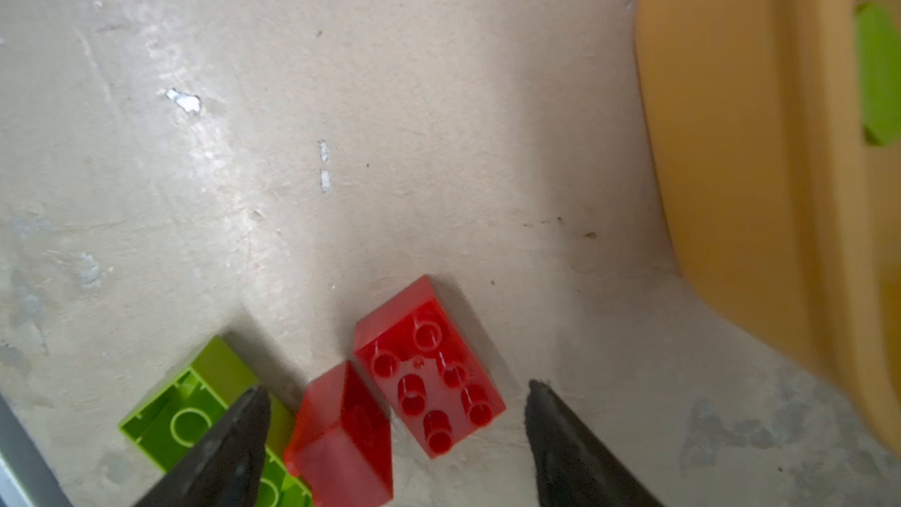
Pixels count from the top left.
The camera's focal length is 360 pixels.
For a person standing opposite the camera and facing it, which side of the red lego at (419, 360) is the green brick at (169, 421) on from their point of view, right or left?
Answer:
right
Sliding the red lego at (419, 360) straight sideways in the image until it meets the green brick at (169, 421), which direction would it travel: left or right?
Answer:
left
